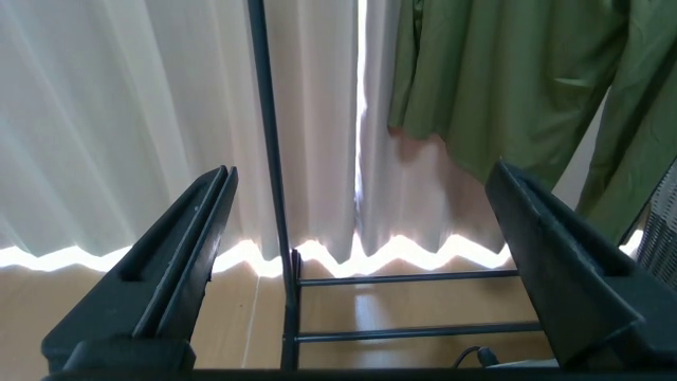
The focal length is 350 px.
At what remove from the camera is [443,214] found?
962 millimetres

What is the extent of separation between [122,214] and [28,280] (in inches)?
15.68

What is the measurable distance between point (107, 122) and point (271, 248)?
51.8 centimetres

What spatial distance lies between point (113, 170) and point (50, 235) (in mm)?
375

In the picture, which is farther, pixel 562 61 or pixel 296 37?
pixel 296 37

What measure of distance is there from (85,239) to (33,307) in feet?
0.70

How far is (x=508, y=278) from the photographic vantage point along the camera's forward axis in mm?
977

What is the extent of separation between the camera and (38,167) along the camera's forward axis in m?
0.86

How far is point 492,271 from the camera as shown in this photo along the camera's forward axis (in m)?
0.99

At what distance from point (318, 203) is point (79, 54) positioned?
619mm

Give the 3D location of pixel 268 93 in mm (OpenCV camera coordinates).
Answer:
(-109, -154, 558)

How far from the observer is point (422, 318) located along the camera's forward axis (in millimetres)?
891

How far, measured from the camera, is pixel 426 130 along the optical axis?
0.72 metres

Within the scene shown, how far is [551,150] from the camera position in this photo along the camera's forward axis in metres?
0.53

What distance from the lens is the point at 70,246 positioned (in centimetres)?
104.2

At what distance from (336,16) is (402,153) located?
35.2 cm

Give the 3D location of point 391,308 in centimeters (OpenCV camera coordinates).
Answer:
(14.7, 31.3, 91.7)

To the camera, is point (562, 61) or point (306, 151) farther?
point (306, 151)

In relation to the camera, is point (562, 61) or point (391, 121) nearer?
point (562, 61)

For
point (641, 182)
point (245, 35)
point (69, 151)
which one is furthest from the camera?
point (69, 151)

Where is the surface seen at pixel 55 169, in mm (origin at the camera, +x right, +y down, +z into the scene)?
(-699, -50, 859)

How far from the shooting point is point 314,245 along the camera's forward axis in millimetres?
1057

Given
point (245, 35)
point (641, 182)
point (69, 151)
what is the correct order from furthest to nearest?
point (69, 151) → point (245, 35) → point (641, 182)
